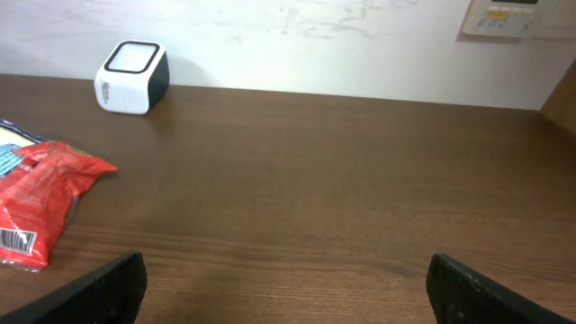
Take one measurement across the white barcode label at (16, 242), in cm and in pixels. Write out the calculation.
Physical size: about 1.8 cm
Endpoints: (15, 251), (18, 230)
Size in pixels = sqrt((18 - 15)^2 + (251 - 230)^2) = 21 px
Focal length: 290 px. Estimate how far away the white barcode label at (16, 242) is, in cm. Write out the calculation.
Distance from the camera = focal length * physical size / size in pixels = 290 * 1.8 / 21 = 24.9 cm
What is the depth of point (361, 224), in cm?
32.8
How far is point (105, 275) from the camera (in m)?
0.075
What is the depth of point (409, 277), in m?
0.277
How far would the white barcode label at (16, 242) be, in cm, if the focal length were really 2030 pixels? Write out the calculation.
Distance from the camera = focal length * physical size / size in pixels = 2030 * 1.8 / 21 = 174.0 cm
